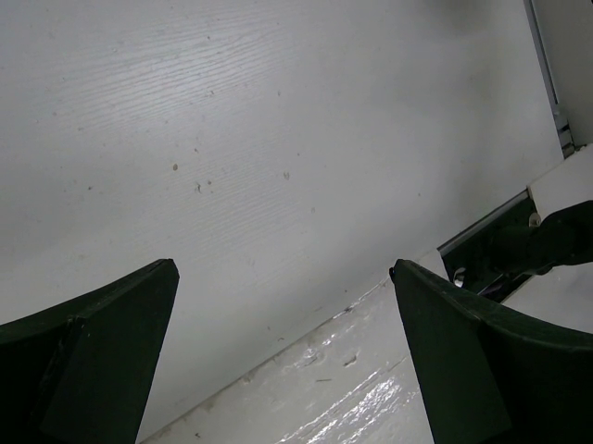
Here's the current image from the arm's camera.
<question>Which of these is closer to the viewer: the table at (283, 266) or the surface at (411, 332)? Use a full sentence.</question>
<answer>Depth-wise, of the table at (283, 266) and the surface at (411, 332), the nearer is the surface at (411, 332).</answer>
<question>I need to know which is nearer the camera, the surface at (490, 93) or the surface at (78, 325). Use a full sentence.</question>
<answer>For the surface at (490, 93) versus the surface at (78, 325), closer to the camera is the surface at (78, 325).</answer>
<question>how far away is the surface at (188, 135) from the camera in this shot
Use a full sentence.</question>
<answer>The image puts the surface at (188, 135) at a depth of 0.328m.</answer>
